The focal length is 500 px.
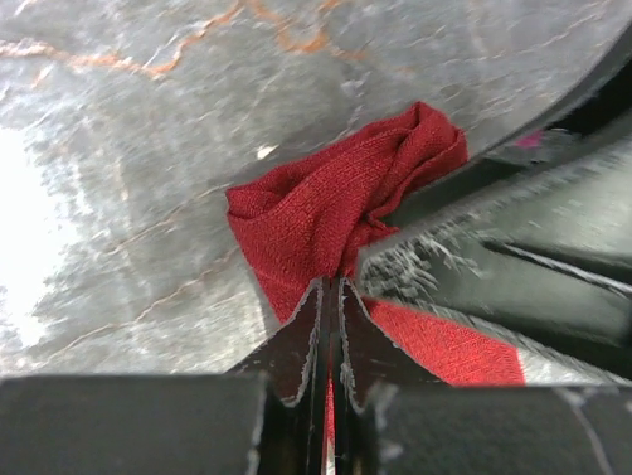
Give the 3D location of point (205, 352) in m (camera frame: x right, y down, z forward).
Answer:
(-0.039, 0.040, 0.176)

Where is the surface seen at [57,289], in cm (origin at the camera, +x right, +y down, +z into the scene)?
(-7.9, 1.6, 15.4)

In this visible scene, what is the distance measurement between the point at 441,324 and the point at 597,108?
0.301 ft

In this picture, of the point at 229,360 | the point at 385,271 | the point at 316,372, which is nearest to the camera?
the point at 316,372

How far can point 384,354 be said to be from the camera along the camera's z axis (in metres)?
0.091

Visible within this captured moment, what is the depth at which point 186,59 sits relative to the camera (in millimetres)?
151

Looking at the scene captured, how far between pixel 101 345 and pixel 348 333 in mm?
99

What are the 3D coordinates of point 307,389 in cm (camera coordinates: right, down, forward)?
(-0.1, 2.3, 7.4)

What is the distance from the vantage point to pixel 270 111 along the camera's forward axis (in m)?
0.163

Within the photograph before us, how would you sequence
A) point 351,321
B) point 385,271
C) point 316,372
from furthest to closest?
point 385,271 → point 351,321 → point 316,372

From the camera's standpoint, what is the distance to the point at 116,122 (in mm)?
148

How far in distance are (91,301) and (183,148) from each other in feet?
0.185

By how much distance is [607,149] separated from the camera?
0.106 meters

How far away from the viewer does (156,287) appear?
164mm

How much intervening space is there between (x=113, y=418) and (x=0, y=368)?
0.149 m

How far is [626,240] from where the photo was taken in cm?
11.4

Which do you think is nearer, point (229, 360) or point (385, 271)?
point (385, 271)

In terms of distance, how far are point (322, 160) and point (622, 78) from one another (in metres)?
0.089

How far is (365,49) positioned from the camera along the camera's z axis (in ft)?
0.555

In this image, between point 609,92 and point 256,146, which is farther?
point 256,146

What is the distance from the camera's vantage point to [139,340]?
16.6 centimetres

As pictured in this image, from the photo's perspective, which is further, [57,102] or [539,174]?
[57,102]

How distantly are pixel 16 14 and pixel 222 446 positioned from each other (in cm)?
14.6
